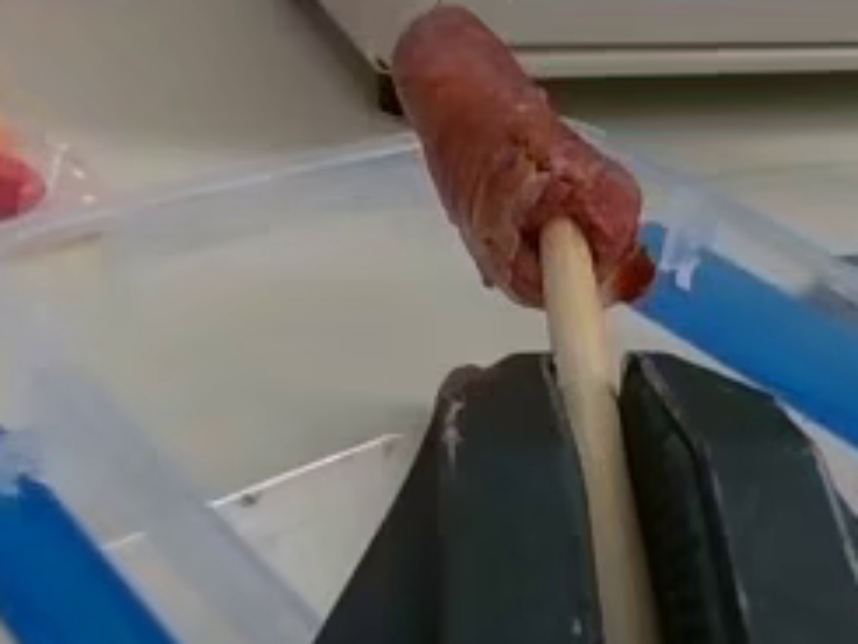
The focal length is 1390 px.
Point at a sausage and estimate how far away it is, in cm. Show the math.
Pixel: (513, 169)
Endpoints: (458, 225), (563, 123)
Size in pixels = sqrt((563 - 458)**2 + (225 - 123)**2) = 146 px
Physical size ~ 1.4 cm
Depth = focal length * physical size / size in pixels = 1390 * 1.4 / 146 = 13.3 cm
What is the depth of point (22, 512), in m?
0.229
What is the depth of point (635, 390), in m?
0.090
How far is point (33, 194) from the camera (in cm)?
37.2
